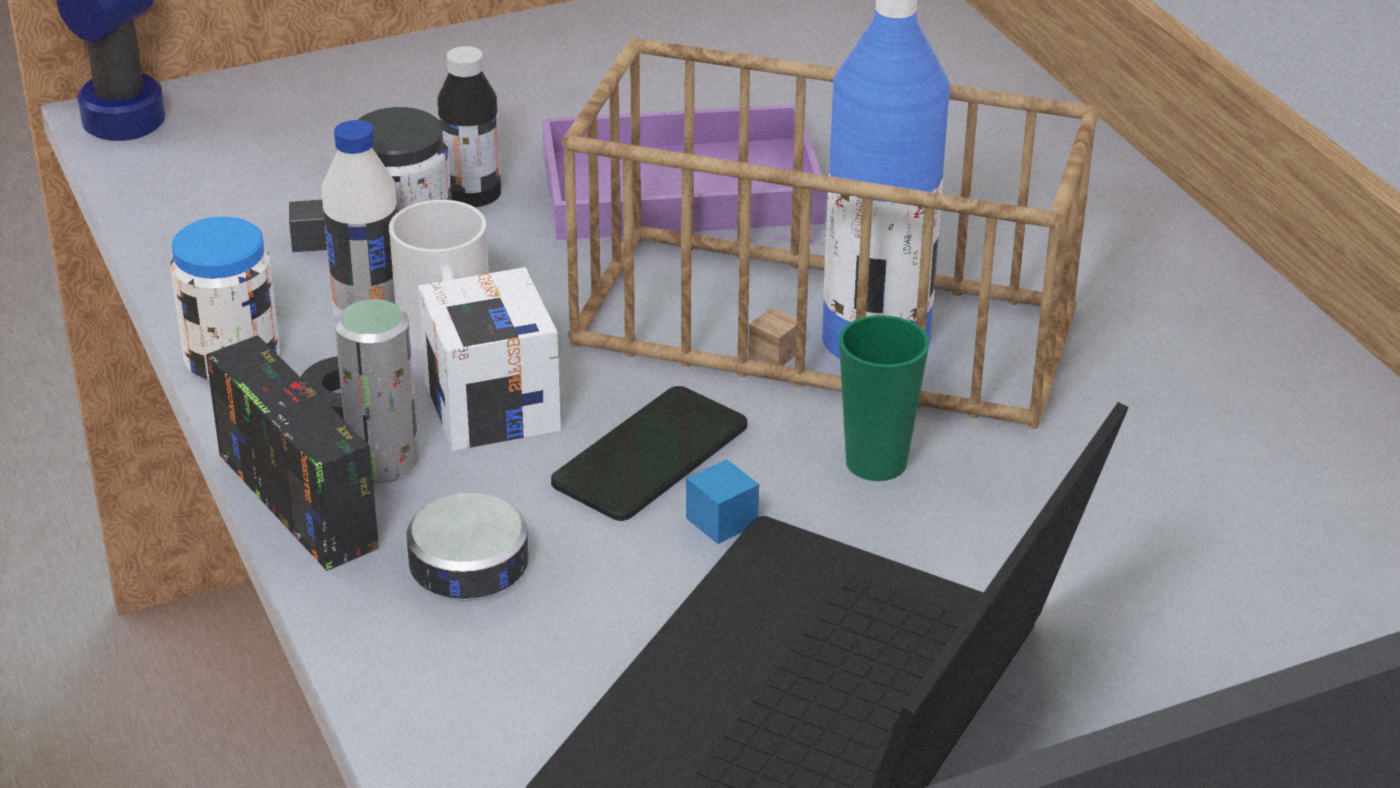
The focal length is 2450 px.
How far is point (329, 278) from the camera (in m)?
2.045
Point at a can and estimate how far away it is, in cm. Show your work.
Position in the image: (379, 384)
Opposite edges: (369, 300), (387, 481)
Size in the image = sqrt((387 - 369)^2 + (481 - 300)^2) = 182 px
Physical size ≈ 14.0 cm
Distance from the camera = focal length * physical size / size in the image = 2450 * 14.0 / 182 = 188.5 cm
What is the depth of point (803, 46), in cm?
238.0
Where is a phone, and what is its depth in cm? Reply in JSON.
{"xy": [648, 453], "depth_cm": 184.2}
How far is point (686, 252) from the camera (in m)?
1.883
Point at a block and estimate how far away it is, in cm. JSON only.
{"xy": [307, 226], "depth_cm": 206.3}
